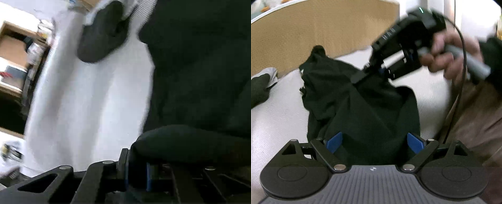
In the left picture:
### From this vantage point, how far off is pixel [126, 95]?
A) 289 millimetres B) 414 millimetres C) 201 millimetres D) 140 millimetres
B) 414 millimetres

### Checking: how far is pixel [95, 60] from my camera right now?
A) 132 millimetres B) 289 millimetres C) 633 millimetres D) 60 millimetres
C) 633 millimetres

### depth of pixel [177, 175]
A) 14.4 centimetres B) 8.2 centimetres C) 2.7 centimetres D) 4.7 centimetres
B) 8.2 centimetres

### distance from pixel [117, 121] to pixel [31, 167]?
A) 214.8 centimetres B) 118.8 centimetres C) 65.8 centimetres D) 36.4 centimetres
D) 36.4 centimetres

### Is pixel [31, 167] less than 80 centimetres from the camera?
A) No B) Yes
B) Yes

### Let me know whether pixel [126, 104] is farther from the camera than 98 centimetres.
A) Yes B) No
B) No

